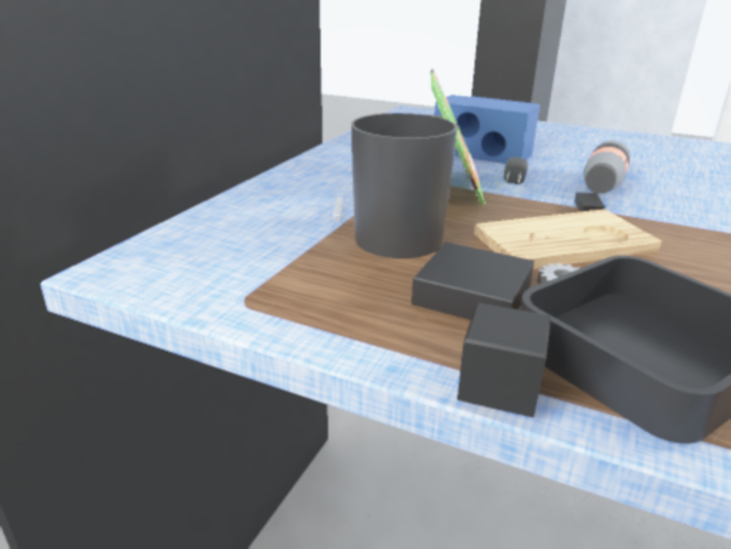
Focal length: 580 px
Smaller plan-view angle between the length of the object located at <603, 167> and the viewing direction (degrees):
27
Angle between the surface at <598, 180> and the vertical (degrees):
0
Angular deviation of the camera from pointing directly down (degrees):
62
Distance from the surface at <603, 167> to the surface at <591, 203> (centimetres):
5.7
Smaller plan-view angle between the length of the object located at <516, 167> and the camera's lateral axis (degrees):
72
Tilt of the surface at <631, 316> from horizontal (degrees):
0
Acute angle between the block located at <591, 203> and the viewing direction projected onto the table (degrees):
7
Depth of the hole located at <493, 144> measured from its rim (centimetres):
5.5
